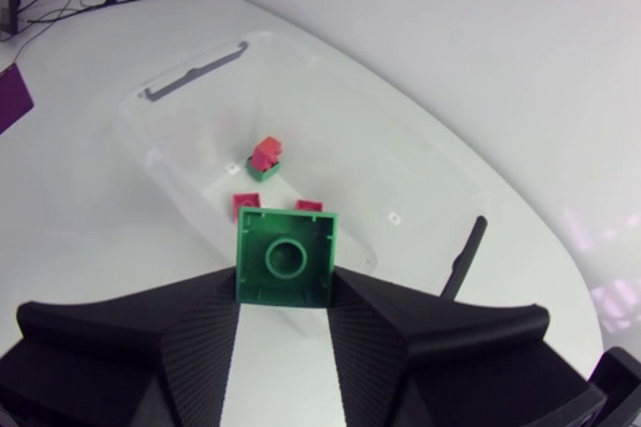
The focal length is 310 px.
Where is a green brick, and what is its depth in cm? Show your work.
Location: (292, 281)
Opposite edges: (281, 305), (288, 210)
Size in pixels = √((288 - 281)² + (305 - 210)²) = 95 px
Actual size ≈ 3.5 cm
Distance = focal length · actual size / size in pixels = 310 · 3.5 / 95 = 11.4 cm
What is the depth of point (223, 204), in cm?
37.7
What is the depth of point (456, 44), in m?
0.433
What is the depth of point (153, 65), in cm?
49.7
